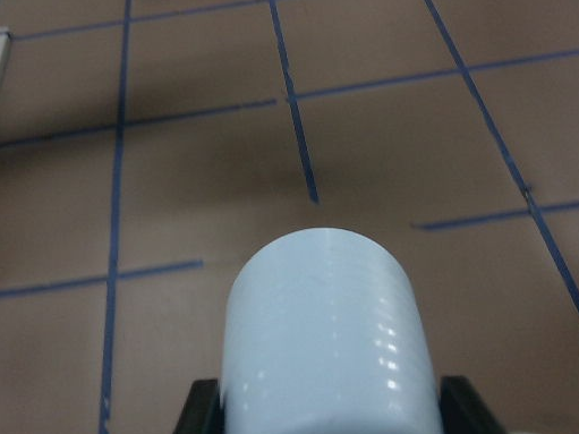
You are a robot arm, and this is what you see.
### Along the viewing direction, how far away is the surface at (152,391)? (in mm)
about 515 mm

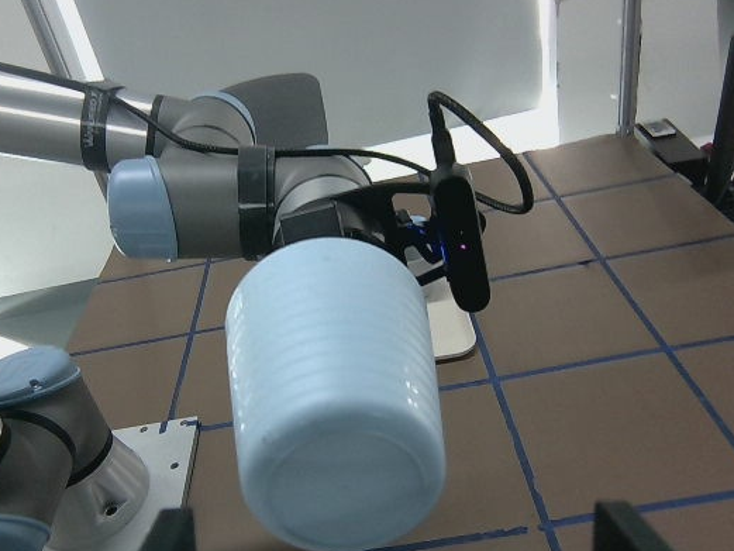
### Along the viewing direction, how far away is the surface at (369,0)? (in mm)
about 2317 mm

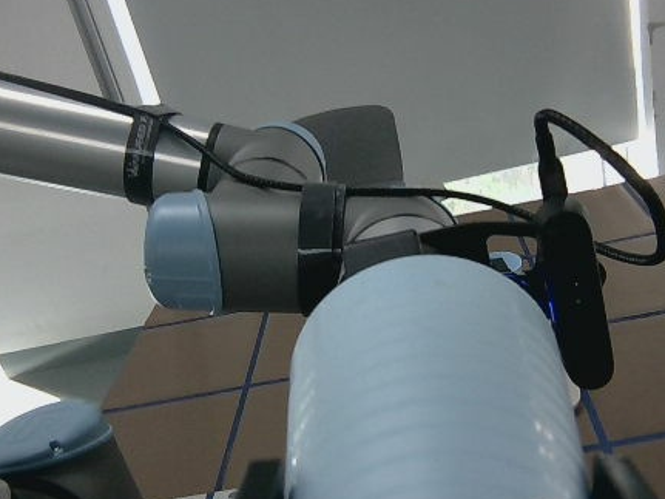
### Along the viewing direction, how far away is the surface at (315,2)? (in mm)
about 2313 mm

